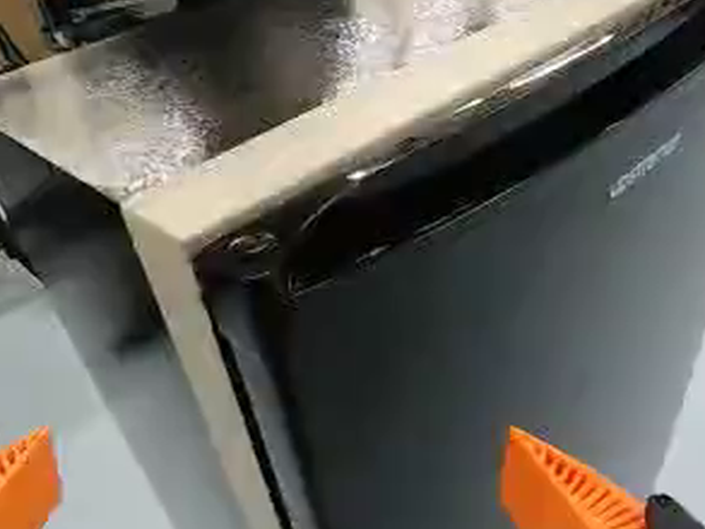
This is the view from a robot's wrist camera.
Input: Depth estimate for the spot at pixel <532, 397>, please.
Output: 327 mm
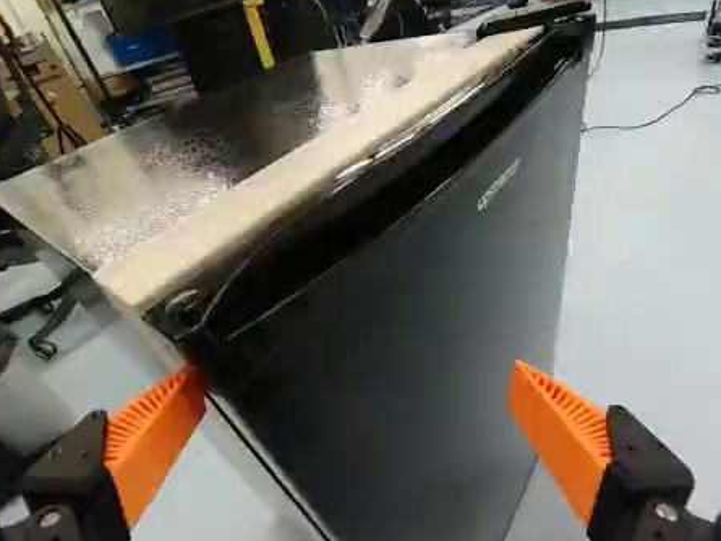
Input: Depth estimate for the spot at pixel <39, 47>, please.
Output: 3720 mm
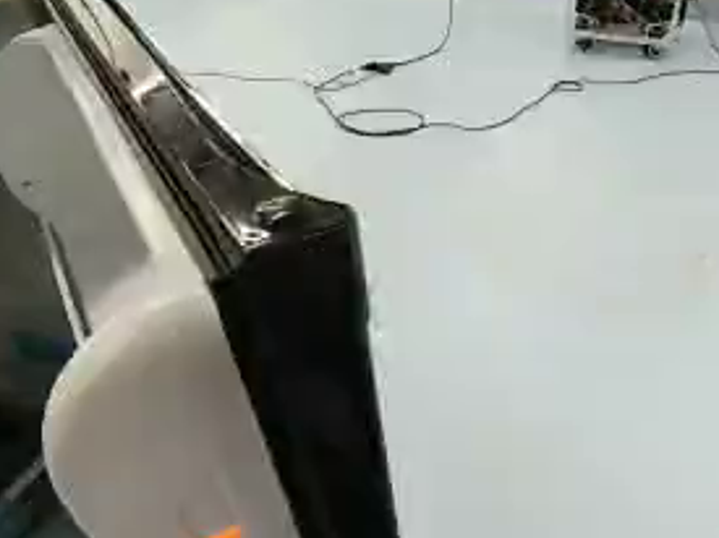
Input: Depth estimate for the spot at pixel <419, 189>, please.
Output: 2003 mm
